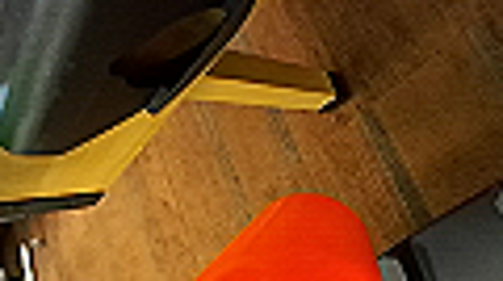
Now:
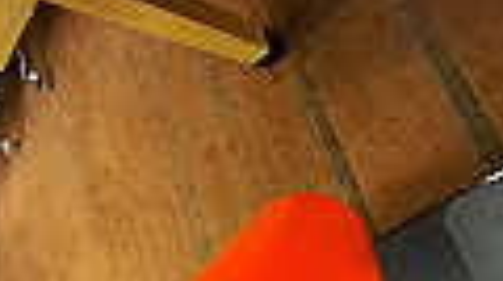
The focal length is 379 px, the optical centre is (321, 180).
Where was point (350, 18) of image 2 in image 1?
[424, 60]
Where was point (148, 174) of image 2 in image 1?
[207, 210]
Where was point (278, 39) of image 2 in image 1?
[343, 82]
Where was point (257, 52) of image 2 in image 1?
[323, 99]
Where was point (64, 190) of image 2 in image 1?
[121, 221]
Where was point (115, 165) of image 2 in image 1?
[173, 200]
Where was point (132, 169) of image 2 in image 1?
[190, 205]
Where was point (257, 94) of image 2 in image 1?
[321, 137]
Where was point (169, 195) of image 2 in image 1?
[230, 232]
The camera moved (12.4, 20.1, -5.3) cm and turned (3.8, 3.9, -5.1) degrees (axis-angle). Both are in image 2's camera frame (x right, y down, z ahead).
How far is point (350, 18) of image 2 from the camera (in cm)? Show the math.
In image 1: (424, 60)
Lens distortion: small
Without the rotation = (424, 60) rotated by (-3.8, -3.9, 5.1) degrees = (404, 97)
Shift in y = 97 - 18 = 79 px
Pixels from centre = 97 - 180 = -83 px
Depth = (focal length · move down - pixels from centre · move ahead) / shift = (379 · 20.1 - (-83) · (-5.3)) / 79 = (7617.9 - 439.9) / 79 = 7178 / 79 = 90.9 cm
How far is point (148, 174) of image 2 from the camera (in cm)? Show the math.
In image 1: (207, 210)
Lens distortion: small
Without the rotation = (207, 210) rotated by (-3.8, -3.9, 5.1) degrees = (174, 225)
Shift in y = 225 - 174 = 51 px
Pixels from centre = 225 - 180 = 45 px
Depth = (focal length · move down - pixels from centre · move ahead) / shift = (379 · 20.1 - 45 · (-5.3)) / 51 = (7617.9 - (-238.5)) / 51 = 7856.4 / 51 = 154.0 cm
